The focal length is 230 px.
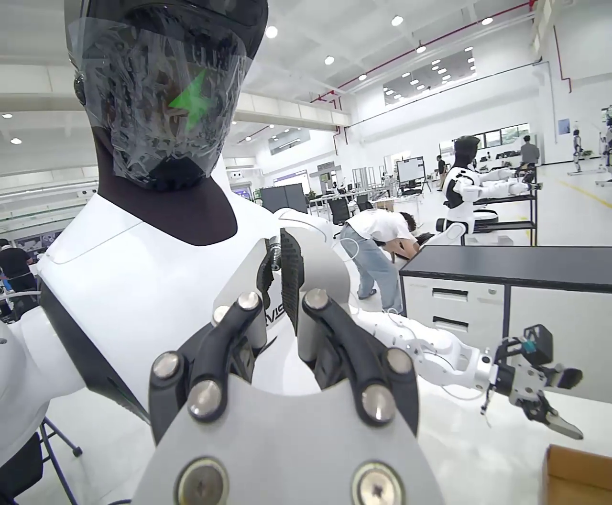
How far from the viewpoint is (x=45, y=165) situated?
3901mm

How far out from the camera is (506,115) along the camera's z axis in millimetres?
4648

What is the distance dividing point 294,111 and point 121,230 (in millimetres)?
6650

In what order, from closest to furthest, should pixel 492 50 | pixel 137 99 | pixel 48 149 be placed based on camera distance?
pixel 137 99, pixel 48 149, pixel 492 50

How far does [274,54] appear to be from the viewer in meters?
4.289

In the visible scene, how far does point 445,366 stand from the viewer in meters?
0.434

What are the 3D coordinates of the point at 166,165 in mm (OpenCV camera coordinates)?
(-137, -81, 238)

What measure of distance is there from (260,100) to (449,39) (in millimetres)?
4378

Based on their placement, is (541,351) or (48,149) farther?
(48,149)

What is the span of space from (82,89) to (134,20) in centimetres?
7.8

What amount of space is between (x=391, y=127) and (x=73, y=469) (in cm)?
787.8

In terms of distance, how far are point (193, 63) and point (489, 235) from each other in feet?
11.802

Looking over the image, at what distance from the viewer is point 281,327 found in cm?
28.3

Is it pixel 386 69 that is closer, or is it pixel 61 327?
pixel 61 327

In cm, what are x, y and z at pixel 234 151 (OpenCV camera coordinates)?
(-170.7, -246.5, 618.3)

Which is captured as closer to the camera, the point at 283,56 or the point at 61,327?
the point at 61,327

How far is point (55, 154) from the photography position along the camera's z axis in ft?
12.987

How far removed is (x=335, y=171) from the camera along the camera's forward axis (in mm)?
6665

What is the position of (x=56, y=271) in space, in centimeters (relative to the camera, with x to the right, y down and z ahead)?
(-21.9, 2.6, 19.9)

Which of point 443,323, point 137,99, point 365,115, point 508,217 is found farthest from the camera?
point 365,115

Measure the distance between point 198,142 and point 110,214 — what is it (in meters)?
0.118

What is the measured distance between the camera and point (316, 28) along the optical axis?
379.0 cm

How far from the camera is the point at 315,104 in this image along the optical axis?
6.285 metres
